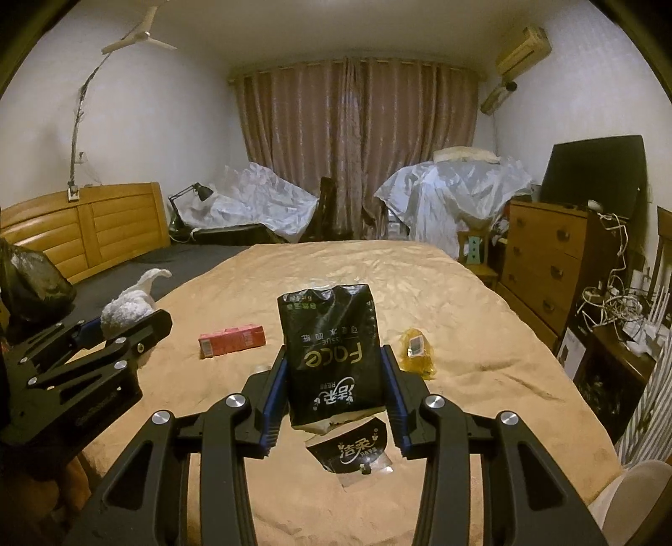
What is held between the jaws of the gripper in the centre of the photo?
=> It is holding a black packet with gold and white lettering.
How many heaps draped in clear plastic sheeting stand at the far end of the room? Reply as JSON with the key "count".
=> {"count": 2}
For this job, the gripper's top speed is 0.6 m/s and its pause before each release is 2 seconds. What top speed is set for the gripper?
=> 0.6 m/s
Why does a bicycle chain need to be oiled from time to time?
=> Oil reduces friction and wear between its moving links and helps prevent rust.
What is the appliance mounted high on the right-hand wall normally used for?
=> Cooling or heating the room
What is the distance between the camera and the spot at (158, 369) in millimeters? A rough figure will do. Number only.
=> 390
